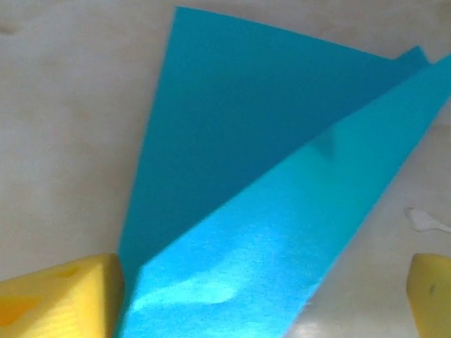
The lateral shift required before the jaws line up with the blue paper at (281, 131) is 0.4 cm right.
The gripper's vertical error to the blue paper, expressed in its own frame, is 2.8 cm up.
